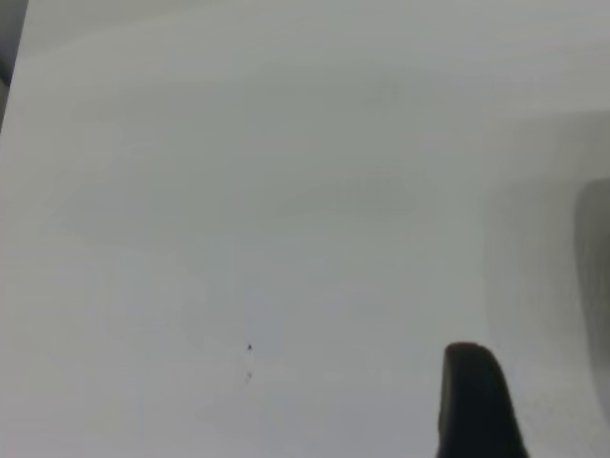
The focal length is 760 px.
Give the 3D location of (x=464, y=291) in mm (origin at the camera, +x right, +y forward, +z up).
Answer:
(111, 527, -44)

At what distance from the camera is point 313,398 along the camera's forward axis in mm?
500

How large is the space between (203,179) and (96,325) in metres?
0.135

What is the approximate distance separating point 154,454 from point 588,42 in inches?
18.12

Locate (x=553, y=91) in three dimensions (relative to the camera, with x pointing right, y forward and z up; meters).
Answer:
(0.198, 0.603, 0.110)

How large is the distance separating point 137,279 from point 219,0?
0.274 m

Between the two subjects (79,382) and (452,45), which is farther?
(452,45)

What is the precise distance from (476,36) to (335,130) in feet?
0.490

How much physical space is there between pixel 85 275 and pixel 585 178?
1.223 feet

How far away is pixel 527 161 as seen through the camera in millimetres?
574

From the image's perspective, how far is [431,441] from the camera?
47.9cm

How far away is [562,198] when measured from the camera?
55.6 cm

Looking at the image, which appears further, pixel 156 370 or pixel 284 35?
pixel 284 35

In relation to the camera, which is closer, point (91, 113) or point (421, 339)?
point (421, 339)

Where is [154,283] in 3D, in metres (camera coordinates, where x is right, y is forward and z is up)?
(-0.107, 0.549, -0.039)

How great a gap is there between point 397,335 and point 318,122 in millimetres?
189

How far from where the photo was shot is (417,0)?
0.661 metres

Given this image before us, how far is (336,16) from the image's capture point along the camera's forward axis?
25.97 inches

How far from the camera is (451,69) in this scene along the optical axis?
622 millimetres

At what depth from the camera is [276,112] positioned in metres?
0.614

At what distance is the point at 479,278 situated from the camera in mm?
532
